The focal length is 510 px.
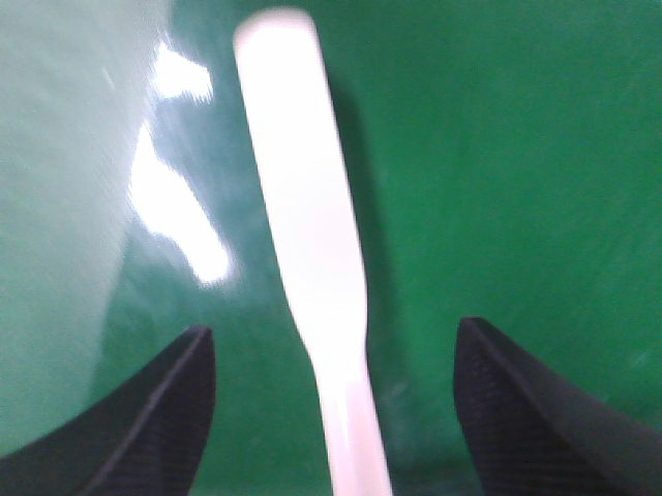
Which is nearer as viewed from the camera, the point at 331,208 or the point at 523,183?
the point at 331,208

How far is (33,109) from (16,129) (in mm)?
15

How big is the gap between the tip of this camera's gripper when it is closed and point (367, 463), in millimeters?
122

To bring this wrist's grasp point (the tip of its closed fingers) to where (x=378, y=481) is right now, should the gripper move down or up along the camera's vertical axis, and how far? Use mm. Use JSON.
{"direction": "down", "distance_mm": 77}

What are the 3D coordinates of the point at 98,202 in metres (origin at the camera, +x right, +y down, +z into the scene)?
(-0.131, -0.017, 0.289)

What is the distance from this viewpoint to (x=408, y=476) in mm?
281

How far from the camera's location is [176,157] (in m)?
0.293

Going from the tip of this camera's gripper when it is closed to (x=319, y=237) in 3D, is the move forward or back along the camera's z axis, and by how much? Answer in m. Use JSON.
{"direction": "forward", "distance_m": 0.112}

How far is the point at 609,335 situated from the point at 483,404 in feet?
0.674

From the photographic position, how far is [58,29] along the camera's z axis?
0.295 m

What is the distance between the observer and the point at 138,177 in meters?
0.291

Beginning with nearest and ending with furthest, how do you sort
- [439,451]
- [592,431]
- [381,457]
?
1. [592,431]
2. [381,457]
3. [439,451]

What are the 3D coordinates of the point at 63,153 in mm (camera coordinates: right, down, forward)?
(-152, -44, 291)

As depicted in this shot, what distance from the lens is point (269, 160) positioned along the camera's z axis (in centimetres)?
24.1

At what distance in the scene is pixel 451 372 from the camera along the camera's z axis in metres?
0.285

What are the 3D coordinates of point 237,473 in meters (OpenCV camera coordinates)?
(-0.052, 0.132, 0.280)

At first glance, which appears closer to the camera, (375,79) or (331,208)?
(331,208)

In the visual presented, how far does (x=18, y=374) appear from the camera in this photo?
11.12 inches

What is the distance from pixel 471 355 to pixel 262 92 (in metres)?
0.166

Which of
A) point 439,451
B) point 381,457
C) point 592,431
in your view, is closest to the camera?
point 592,431

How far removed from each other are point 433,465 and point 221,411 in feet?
0.392

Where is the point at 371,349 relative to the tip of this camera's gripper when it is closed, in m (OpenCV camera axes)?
(0.022, 0.036, 0.165)

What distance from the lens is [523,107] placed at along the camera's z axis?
0.972 feet

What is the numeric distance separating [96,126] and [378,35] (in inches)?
6.67

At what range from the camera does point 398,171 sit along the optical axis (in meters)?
0.293

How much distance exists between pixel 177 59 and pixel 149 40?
0.019 m
